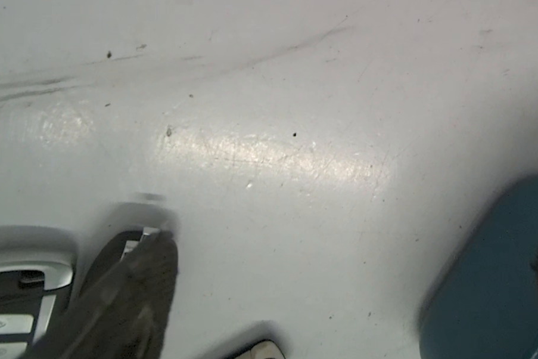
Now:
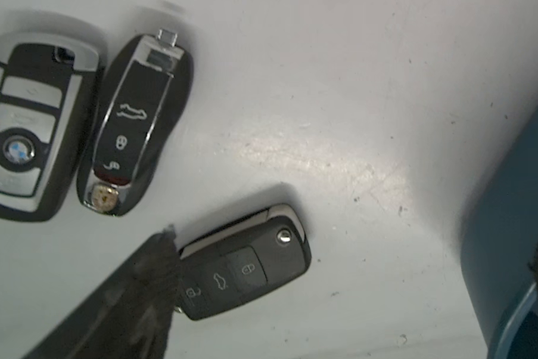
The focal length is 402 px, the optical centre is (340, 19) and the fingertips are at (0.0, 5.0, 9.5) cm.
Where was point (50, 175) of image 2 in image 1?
out of view
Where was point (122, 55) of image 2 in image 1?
[101, 258]
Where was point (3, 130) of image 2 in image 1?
out of view
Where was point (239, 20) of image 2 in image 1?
[224, 196]
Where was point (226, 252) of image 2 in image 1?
out of view
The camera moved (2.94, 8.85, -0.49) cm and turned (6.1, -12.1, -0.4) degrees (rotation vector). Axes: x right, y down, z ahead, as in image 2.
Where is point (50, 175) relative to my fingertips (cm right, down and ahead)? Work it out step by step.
Same point in image 1: out of view, so can't triangulate
Depth ≈ 16.0 cm
Right of the camera ≈ -11.6 cm
Down from the camera ≈ 5.9 cm
From the fingertips = (right, down, depth) - fingertips = (-11.6, 5.9, 16.0) - (0.0, 5.0, 9.5) = (-11.6, 0.9, 6.5) cm
Between the fingers? no
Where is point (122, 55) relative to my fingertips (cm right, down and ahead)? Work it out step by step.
Same point in image 1: (101, 258)
Lens distortion: small
Without the rotation = (101, 258) rotated by (-6.1, 12.1, 0.4) degrees = (191, 291)
Disparity in y = 291 - 55 = 236 px
Pixels from centre = 291 - 19 = 272 px
Depth = (focal length × move down - pixels from centre × move ahead) / disparity = (402 × 8.85 - 272 × (-0.49)) / 236 = (3557.7 - (-133.28)) / 236 = 3690.98 / 236 = 15.6 cm
Right of the camera = (x - centre x) × depth / focal length = (122 - 340) × 15.6 / 402 = -8.5 cm
Down from the camera = (y - centre y) × depth / focal length = (55 - 19) × 15.6 / 402 = 1.4 cm
From the fingertips = (right, down, depth) - fingertips = (-8.5, 1.4, 15.6) - (0.0, 5.0, 9.5) = (-8.5, -3.6, 6.1) cm
Between the fingers? no
